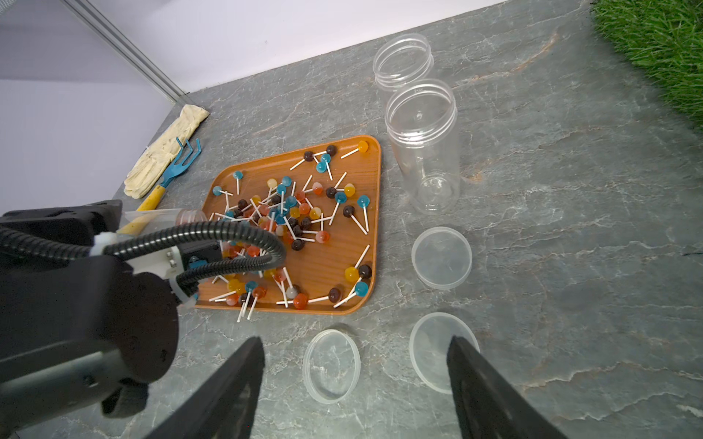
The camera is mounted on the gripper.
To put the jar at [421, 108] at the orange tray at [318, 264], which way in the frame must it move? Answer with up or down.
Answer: down
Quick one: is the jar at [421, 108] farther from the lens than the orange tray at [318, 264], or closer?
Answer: closer
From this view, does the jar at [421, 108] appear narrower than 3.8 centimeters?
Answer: No
